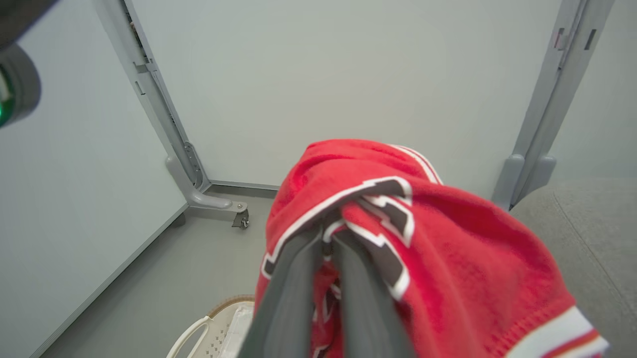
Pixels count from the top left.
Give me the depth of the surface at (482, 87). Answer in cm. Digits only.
50.9
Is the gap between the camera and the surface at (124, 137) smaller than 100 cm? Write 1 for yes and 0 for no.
1
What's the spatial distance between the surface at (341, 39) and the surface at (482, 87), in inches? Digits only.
12.6
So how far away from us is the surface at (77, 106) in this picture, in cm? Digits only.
49.8
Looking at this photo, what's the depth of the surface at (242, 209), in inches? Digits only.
30.3
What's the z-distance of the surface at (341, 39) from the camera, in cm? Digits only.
53.3
